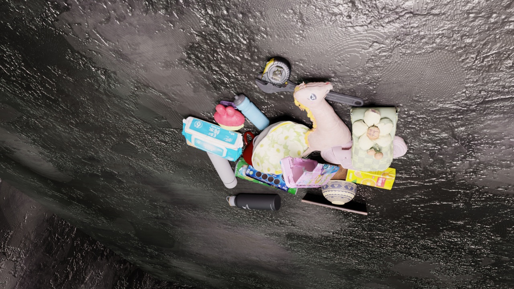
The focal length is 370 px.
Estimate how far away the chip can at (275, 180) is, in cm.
125.2
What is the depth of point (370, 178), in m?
1.08
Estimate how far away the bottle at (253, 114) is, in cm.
102.7
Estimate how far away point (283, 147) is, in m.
1.02
